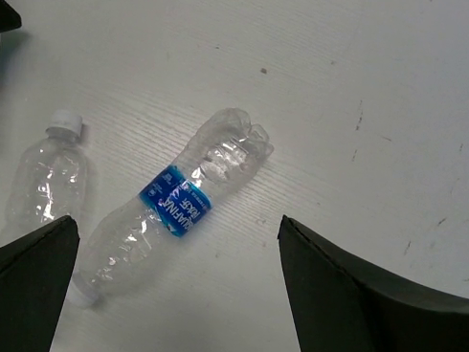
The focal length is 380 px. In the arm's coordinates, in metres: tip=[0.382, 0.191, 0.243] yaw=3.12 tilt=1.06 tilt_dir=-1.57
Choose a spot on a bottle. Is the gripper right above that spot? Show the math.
Bottle: at (228, 149)
Where the gripper would land: (193, 240)
Offset right in the image ≈ 0.033 m
Offset up in the image ≈ 0.084 m
Image right, in the arm's axes = (cos(yaw), sin(yaw)) = (cos(3.12), sin(3.12)) = (-1.000, 0.022)
Image up, in the arm's axes = (-sin(yaw), cos(yaw)) = (-0.022, -1.000)
Move = offset right * image right + offset up * image up = 0.033 * (-1.000, 0.022) + 0.084 * (-0.022, -1.000) = (-0.035, -0.083) m
Target = tip + move = (0.382, 0.191) + (-0.035, -0.083) = (0.347, 0.108) m
Length of the move = sqrt((-0.035)^2 + (-0.083)^2) = 0.090 m
Lined up (within 0.02 m)? 0.090 >= 0.02, so no
